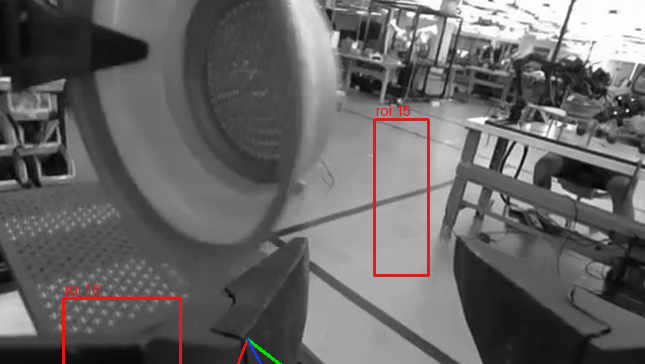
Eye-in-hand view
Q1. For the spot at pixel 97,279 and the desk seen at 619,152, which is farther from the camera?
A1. the desk seen at 619,152

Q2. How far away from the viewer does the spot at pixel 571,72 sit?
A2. 265 centimetres

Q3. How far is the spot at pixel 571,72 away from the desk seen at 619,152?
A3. 67 centimetres

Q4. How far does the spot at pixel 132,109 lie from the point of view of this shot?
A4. 30 centimetres

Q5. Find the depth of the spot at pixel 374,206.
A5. 310 centimetres

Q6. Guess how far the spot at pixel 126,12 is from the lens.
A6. 27 centimetres

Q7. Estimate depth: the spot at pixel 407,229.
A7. 283 centimetres

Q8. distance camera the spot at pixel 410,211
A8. 311 centimetres

